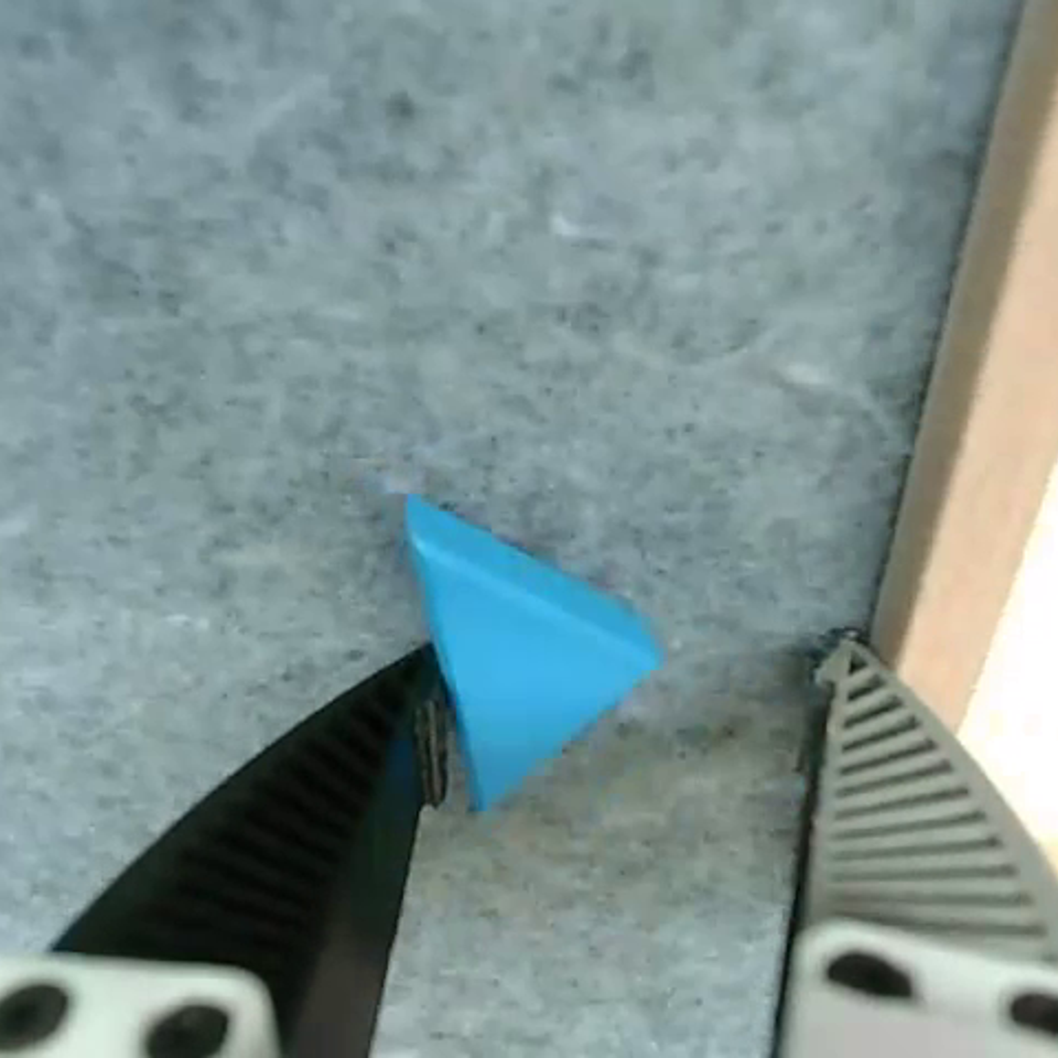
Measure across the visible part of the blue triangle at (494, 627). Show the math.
Actual size ≈ 2.1 cm
Endpoints: (432, 645), (611, 595)
Size in the image = √((611 - 432)² + (645 - 595)²) = 186 px
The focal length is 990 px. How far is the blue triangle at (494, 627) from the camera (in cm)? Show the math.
Distance from the camera = focal length × actual size / size in the image = 990 × 2.1 / 186 = 11.2 cm
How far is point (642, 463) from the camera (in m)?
0.106
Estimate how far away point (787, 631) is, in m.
0.120
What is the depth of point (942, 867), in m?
0.084
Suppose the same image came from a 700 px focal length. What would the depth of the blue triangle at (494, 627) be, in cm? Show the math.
Distance from the camera = focal length × actual size / size in the image = 700 × 2.1 / 186 = 7.9 cm
